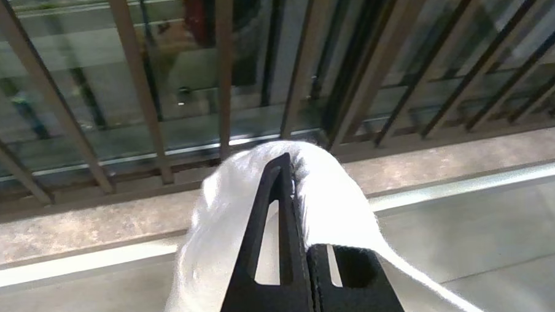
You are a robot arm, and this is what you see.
Which of the two, pixel 57,111 or pixel 133,232, is further from the camera? Reply in plain English.
=> Pixel 133,232 is further away.
How much distance separates the camera from pixel 536,277? (Unit: m) No need to be exact. Reply in plain English.
=> It's 1.27 metres away.
distance camera pixel 388,24
(Unit: m) No need to be exact. Reply in plain English.
=> Estimated at 0.64 metres.
